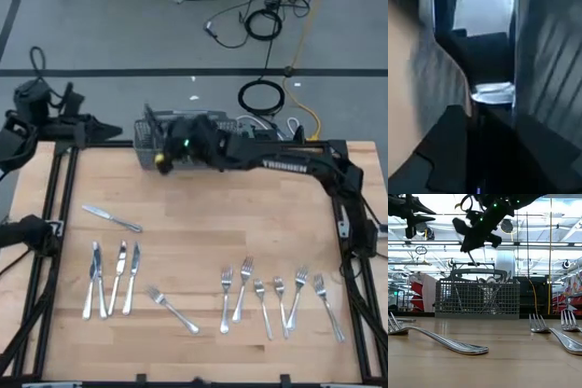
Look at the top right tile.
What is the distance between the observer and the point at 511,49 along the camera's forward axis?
0.311 ft

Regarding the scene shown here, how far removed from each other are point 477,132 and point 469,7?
0.103ft

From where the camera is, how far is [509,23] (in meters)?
0.094

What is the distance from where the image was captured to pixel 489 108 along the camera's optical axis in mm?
97

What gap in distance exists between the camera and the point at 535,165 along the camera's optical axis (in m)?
0.072

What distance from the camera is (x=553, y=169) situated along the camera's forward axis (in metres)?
0.071

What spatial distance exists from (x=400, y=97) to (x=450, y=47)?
30.2 centimetres

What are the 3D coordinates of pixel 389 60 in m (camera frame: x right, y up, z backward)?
(-0.107, 0.041, -0.403)

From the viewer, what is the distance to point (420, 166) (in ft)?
0.225

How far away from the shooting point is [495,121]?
9.5 centimetres

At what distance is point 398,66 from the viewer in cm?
40.1

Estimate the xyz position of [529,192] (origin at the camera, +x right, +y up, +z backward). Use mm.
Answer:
(8, -18, -75)

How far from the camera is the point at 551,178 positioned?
2.66 inches

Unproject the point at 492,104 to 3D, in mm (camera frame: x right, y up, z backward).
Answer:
(2, -2, -97)
